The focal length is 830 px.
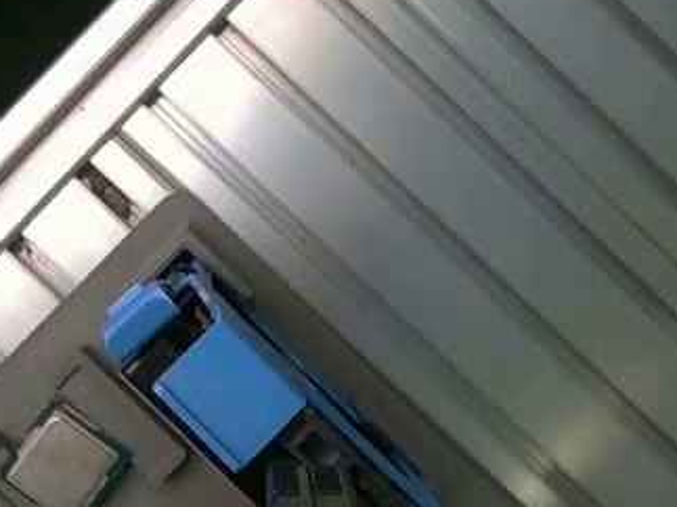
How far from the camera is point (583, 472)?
0.36 meters

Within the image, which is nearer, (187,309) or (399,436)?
(187,309)

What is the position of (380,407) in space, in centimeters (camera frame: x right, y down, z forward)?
(1.6, 6.1, 34.1)

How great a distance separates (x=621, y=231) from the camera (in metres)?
0.35

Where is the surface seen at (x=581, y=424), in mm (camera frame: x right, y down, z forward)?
(98, 69, 357)

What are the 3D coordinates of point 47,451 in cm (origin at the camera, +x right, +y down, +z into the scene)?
(-10.9, 7.4, 30.7)

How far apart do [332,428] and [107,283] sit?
15.8 cm

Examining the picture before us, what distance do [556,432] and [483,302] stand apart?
6.1 centimetres

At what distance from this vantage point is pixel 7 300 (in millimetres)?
322

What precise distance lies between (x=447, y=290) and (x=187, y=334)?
0.607 ft

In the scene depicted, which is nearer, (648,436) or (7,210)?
(7,210)

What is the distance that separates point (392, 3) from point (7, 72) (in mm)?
900

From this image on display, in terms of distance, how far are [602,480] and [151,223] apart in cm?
21.2

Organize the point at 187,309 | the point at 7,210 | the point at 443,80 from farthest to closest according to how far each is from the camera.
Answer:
the point at 443,80 → the point at 7,210 → the point at 187,309

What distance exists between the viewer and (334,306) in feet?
1.12

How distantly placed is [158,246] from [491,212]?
0.446ft

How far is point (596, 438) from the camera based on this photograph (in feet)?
1.17

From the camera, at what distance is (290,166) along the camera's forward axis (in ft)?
1.10

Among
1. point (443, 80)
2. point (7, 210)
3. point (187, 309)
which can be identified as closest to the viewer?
point (187, 309)

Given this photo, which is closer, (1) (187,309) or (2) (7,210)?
(1) (187,309)

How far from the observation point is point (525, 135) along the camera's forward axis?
1.139 ft

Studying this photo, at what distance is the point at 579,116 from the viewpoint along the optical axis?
351mm

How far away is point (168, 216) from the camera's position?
1.058 feet
